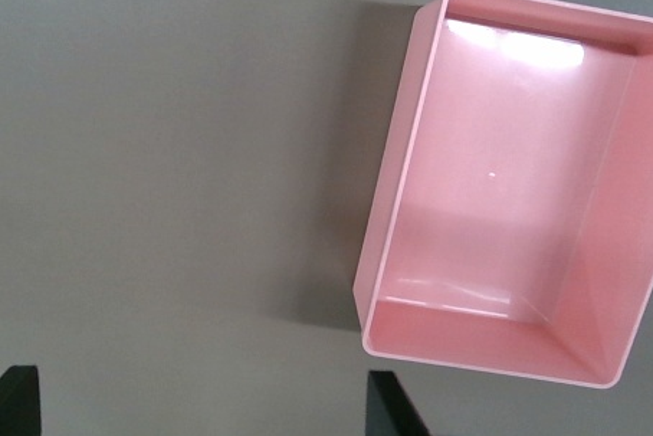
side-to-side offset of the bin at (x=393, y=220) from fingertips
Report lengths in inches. 5 in right, roughly.
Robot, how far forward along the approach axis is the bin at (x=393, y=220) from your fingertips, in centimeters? Still 30 cm.
